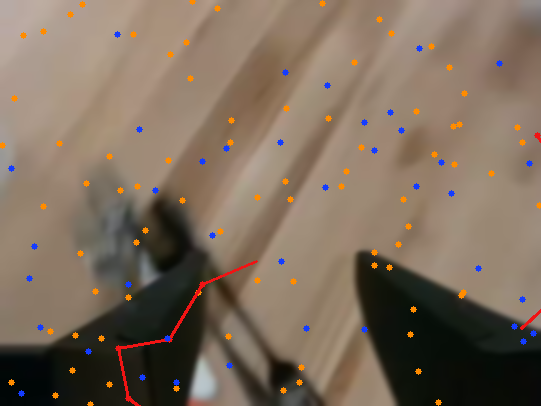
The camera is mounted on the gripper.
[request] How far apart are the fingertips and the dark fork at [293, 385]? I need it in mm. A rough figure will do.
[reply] 184 mm.
